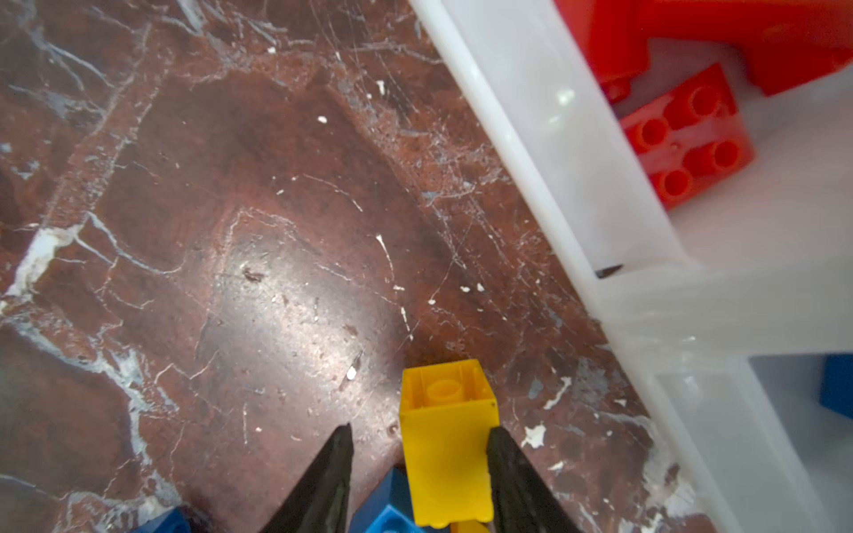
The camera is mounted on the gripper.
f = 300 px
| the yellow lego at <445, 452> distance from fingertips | 1 cm |
